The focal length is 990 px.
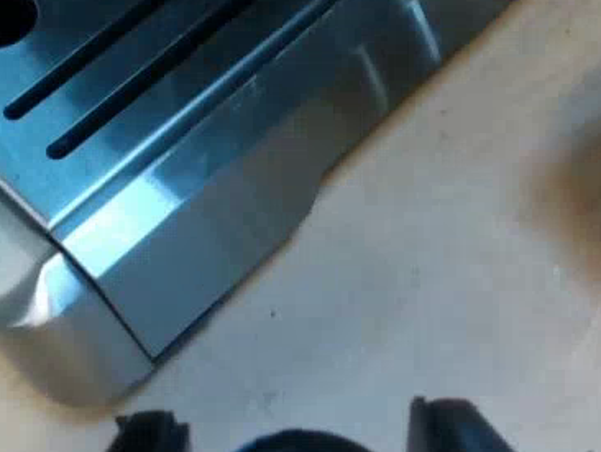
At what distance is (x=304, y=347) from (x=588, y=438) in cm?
7.3

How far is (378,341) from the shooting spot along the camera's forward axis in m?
0.259

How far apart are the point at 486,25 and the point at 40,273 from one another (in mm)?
163

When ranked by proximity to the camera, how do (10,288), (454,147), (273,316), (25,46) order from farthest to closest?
(454,147)
(273,316)
(25,46)
(10,288)

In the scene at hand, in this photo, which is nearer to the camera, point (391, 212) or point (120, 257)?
point (120, 257)

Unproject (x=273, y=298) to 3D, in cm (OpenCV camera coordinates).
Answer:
(-0.7, 1.9, 26.7)

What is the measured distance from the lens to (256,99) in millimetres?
233

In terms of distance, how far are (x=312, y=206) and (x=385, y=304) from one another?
36 millimetres

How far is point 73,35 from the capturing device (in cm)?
24.0

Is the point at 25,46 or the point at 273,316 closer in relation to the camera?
the point at 25,46

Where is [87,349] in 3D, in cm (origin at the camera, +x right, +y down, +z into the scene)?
(-4.8, 2.8, 22.2)

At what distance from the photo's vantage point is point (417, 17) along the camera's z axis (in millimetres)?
253

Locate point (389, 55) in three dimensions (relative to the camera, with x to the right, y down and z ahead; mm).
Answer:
(22, -43, 252)

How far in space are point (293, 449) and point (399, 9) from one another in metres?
0.162

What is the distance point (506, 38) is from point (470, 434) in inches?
8.60

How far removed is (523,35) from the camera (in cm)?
30.5

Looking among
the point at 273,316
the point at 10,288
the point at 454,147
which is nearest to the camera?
the point at 10,288

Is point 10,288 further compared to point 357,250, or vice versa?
point 357,250

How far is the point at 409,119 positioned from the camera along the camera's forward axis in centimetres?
29.2

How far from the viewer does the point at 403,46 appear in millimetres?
254

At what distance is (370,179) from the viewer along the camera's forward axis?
0.283 meters

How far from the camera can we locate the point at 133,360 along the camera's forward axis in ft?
0.770

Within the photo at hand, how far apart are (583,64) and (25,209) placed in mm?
170
